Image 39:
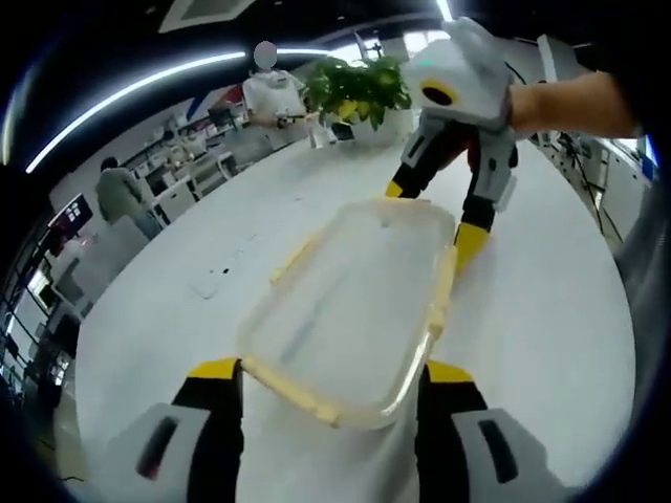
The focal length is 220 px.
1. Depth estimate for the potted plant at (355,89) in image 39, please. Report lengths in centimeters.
44.7
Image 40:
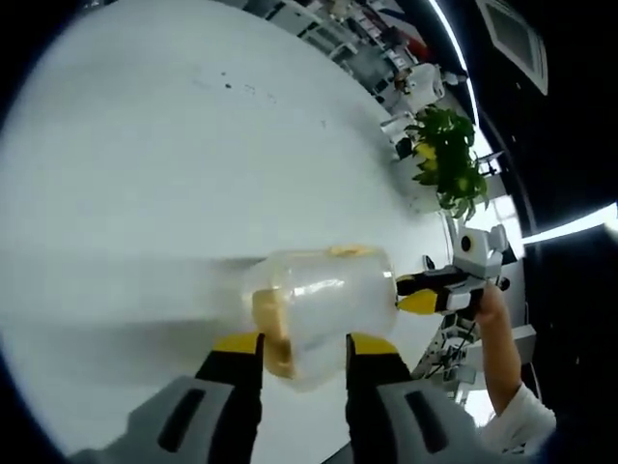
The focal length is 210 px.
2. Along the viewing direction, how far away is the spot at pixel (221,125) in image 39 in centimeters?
330.0
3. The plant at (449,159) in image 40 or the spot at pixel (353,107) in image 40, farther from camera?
spot at pixel (353,107) in image 40
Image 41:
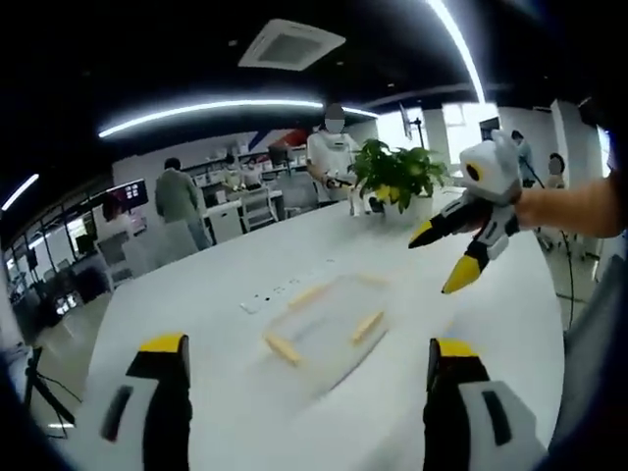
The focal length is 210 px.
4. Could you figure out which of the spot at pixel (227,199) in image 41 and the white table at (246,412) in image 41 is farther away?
spot at pixel (227,199) in image 41
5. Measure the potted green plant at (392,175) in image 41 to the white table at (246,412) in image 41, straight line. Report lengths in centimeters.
71.2
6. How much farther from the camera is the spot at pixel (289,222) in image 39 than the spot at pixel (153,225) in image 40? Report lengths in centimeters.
23.3
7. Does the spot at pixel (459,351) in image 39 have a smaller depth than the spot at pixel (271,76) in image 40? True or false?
true
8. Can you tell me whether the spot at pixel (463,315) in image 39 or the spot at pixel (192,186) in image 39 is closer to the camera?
spot at pixel (463,315) in image 39
